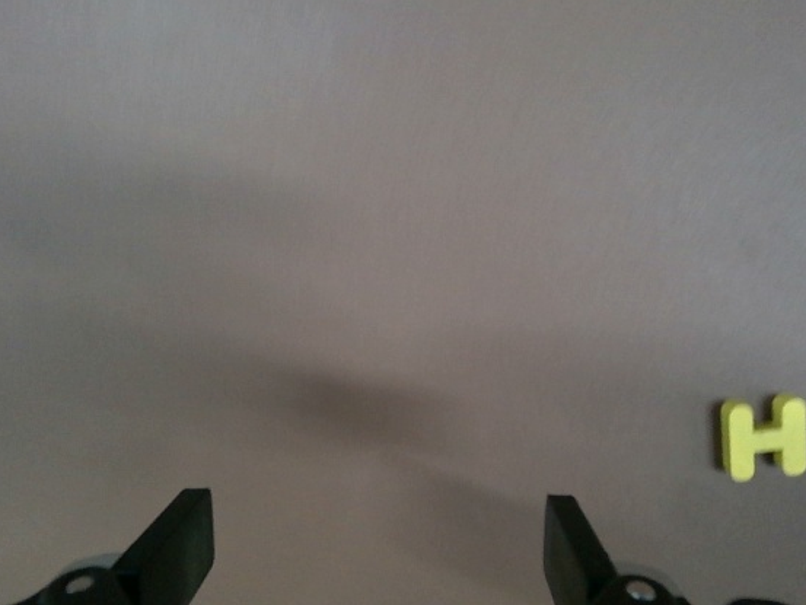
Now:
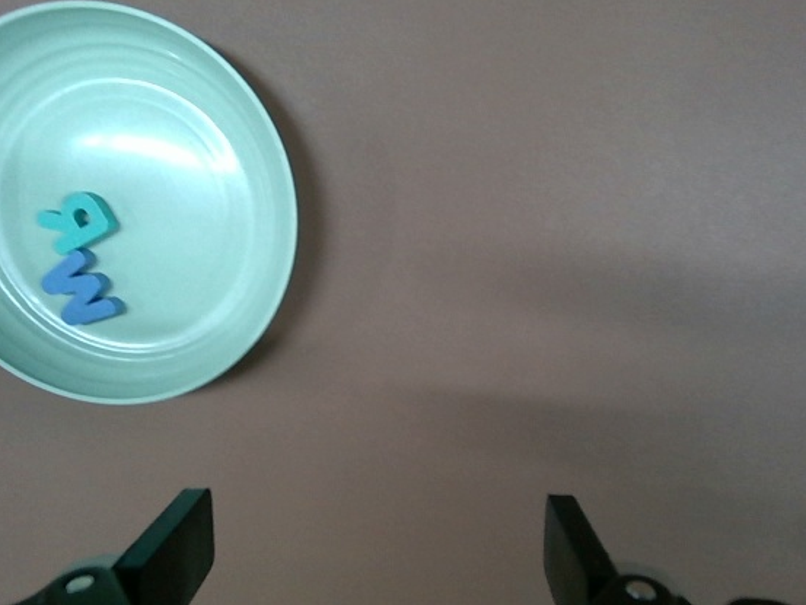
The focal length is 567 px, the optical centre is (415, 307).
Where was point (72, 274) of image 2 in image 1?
out of view
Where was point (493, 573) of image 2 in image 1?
[203, 251]
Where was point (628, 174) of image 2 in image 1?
out of view
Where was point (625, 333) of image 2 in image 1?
out of view
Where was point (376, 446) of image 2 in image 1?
[42, 2]
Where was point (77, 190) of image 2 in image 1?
out of view
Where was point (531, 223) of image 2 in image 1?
out of view
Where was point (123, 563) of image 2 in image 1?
on the gripper
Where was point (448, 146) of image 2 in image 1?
out of view
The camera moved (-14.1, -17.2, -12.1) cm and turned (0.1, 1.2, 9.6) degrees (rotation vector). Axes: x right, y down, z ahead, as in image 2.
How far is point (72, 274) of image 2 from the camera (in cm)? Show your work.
Match in image 1: out of view, so can't triangulate
Depth by eye: about 30.4 cm
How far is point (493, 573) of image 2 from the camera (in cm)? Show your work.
Match in image 1: (203, 251)
Lens distortion: small
With the camera's turn undone = (203, 251) rotated by (-0.1, -1.2, -9.6) degrees = (183, 289)
Parallax in x = 183 - 493 = -310 px
Pixels from centre = 183 - 415 = -232 px
Depth = (focal length * move right - pixels from centre * move ahead) / parallax = (567 * (-14.1) - (-232) * (-12.1)) / (-310) = (-7994.7 - 2807.2) / (-310) = -10801.9 / (-310) = 34.8 cm
